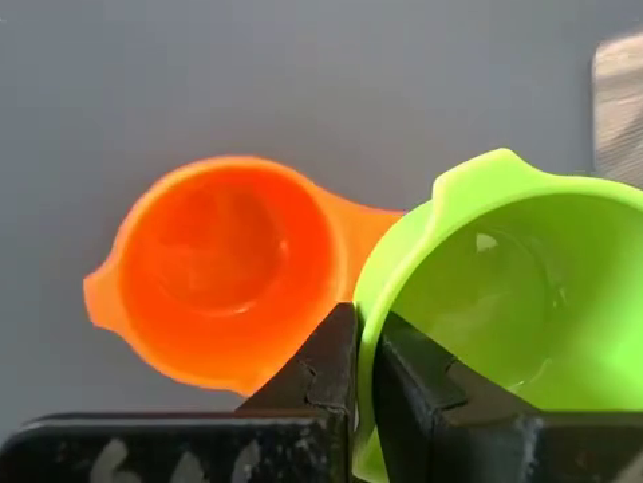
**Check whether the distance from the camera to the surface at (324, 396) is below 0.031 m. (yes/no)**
No.

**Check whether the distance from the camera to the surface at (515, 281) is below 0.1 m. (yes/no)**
No.

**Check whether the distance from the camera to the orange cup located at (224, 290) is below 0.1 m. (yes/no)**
No.

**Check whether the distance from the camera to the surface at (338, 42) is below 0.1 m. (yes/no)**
No.

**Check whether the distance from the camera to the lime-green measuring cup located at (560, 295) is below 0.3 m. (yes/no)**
Yes.

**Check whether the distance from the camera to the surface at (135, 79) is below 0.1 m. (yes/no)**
No.

